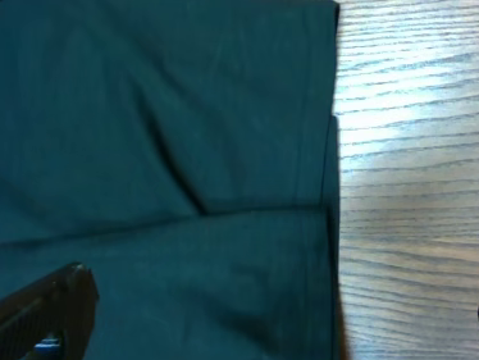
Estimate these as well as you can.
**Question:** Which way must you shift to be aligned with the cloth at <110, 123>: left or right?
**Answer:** Left.

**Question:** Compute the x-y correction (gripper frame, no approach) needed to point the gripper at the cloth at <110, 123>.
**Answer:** 5.5 inches left / 2.2 inches down.

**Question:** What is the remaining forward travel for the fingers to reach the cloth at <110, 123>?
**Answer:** 8.8 inches.

